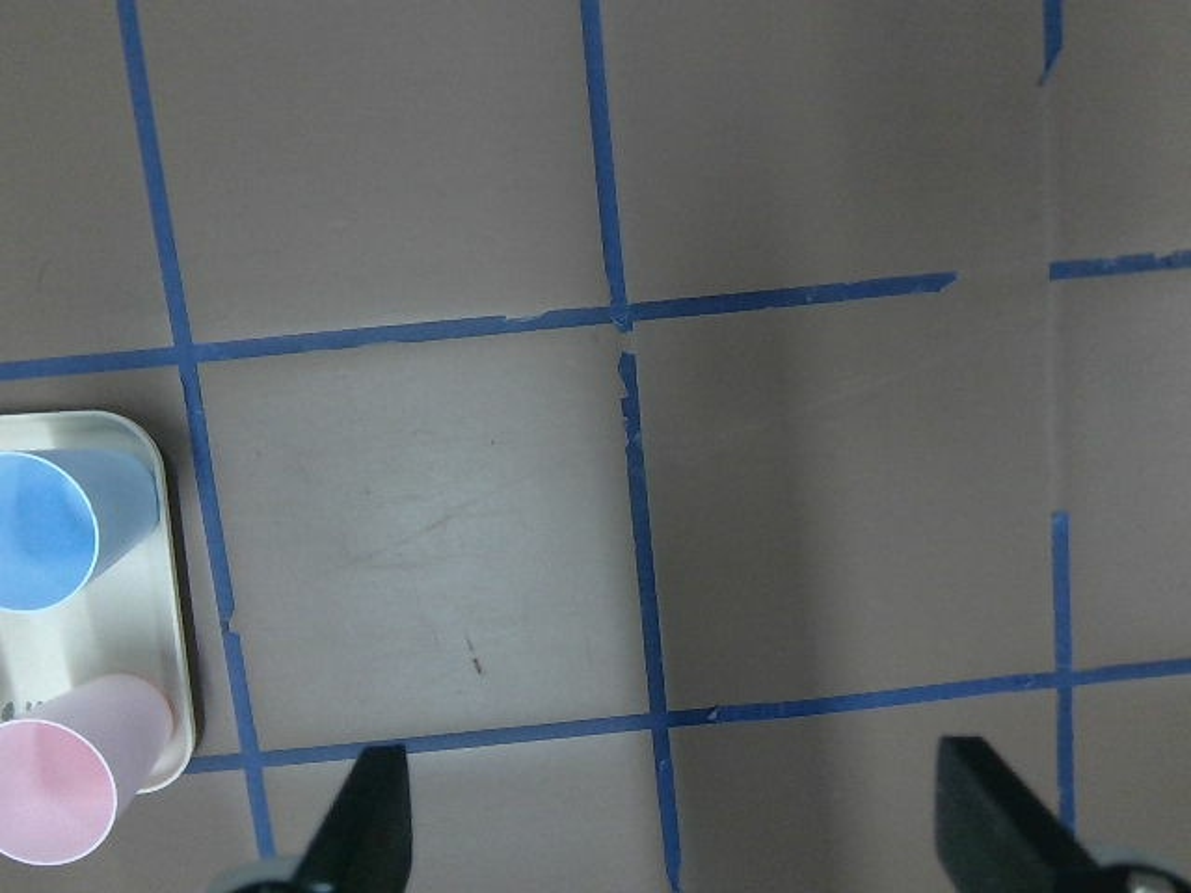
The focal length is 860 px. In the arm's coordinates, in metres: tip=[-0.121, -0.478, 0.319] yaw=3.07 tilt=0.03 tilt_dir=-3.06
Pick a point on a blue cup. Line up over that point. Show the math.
Blue cup: at (47, 531)
Where the gripper would land: (611, 488)
Error right in the image ≈ -0.304 m
Error up in the image ≈ -0.014 m
Image right, in the arm's axes = (cos(yaw), sin(yaw)) = (cos(3.07), sin(3.07)) = (-0.997, 0.072)
Image up, in the arm's axes = (-sin(yaw), cos(yaw)) = (-0.072, -0.997)
Move = error right × image right + error up × image up = -0.304 × (-0.997, 0.072) + (-0.014) × (-0.072, -0.997) = (0.304, -0.008) m
Target = tip + move = (-0.121, -0.478) + (0.304, -0.008) = (0.183, -0.486) m
Distance to move = √(0.304² + (-0.008)²) = 0.304 m
Lined up before the move (within 0.02 m)? 0.304 ≥ 0.02, so no
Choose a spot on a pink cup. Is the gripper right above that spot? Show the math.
Pink cup: at (105, 761)
Where the gripper would land: (611, 488)
Error right in the image ≈ -0.249 m
Error up in the image ≈ -0.116 m
Image right, in the arm's axes = (cos(yaw), sin(yaw)) = (cos(3.07), sin(3.07)) = (-0.997, 0.072)
Image up, in the arm's axes = (-sin(yaw), cos(yaw)) = (-0.072, -0.997)
Move = error right × image right + error up × image up = -0.249 × (-0.997, 0.072) + (-0.116) × (-0.072, -0.997) = (0.257, 0.098) m
Target = tip + move = (-0.121, -0.478) + (0.257, 0.098) = (0.136, -0.380) m
Distance to move = √(0.257² + 0.098²) = 0.275 m
Lined up (within 0.02 m)? 0.275 ≥ 0.02, so no
